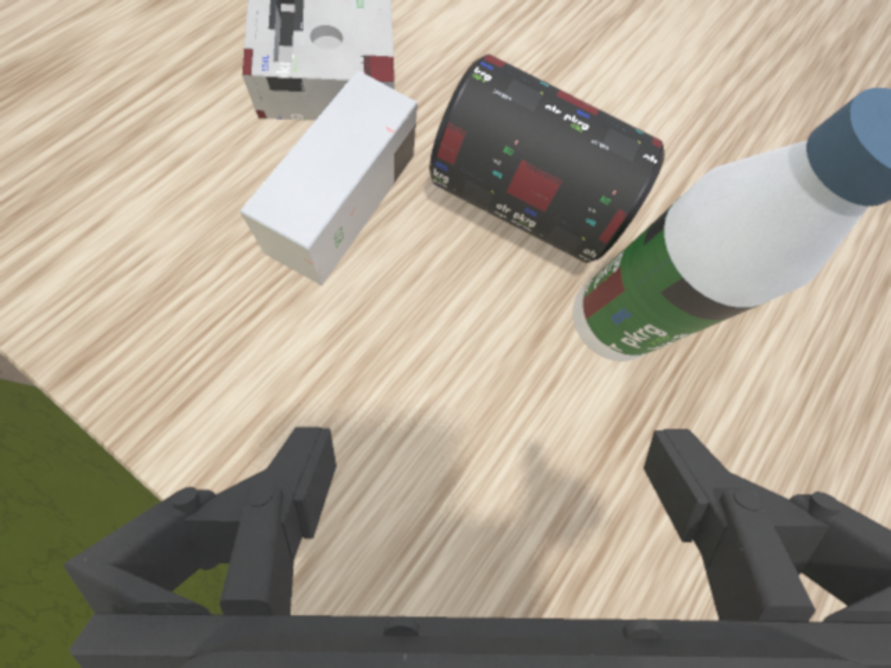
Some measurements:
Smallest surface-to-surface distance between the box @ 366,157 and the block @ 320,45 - 6 mm
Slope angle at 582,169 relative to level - 32 deg
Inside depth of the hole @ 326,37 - 7 mm
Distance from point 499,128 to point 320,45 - 141 mm
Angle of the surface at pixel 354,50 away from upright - 90 deg
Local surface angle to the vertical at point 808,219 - 25 deg
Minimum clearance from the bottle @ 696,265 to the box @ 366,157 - 134 mm
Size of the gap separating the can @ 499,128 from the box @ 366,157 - 21 mm
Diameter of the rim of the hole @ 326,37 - 20 mm
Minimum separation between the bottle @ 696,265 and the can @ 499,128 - 5 mm
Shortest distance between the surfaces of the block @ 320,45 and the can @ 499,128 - 45 mm
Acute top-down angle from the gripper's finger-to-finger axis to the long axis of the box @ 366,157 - 62 deg
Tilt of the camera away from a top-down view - 18 deg
